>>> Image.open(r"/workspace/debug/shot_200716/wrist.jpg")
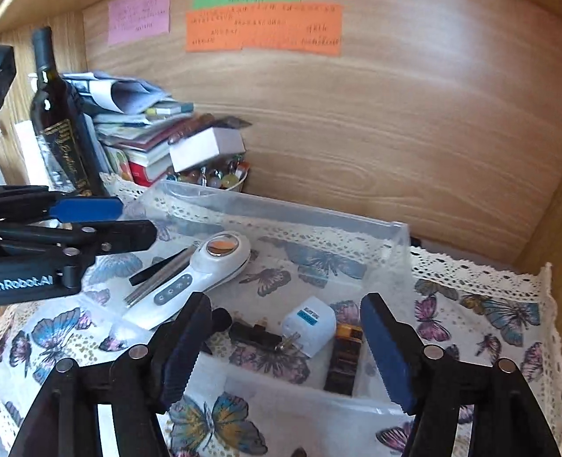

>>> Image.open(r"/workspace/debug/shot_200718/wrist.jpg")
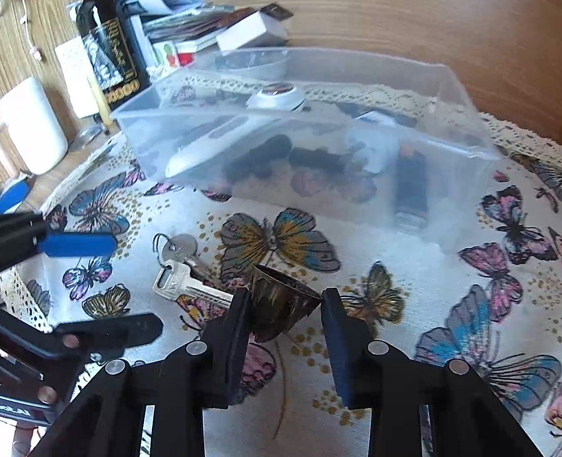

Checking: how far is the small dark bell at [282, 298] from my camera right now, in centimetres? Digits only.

11.0

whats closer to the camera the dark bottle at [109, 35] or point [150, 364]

point [150, 364]

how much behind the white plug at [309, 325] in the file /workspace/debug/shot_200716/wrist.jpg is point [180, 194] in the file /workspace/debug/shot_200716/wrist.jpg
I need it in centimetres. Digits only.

11.7

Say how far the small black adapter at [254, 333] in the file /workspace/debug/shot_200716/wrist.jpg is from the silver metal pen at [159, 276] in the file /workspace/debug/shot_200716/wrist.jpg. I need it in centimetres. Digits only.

11.1

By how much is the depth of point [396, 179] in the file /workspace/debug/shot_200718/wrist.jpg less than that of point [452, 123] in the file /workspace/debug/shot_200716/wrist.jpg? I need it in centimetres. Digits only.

11.2

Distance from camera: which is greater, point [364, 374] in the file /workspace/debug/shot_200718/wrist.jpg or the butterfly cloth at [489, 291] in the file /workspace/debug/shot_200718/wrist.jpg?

butterfly cloth at [489, 291] in the file /workspace/debug/shot_200718/wrist.jpg

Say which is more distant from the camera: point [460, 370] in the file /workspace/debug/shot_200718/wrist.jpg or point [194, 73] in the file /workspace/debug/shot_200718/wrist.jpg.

point [194, 73] in the file /workspace/debug/shot_200718/wrist.jpg

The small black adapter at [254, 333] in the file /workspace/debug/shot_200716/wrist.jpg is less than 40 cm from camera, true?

Yep.

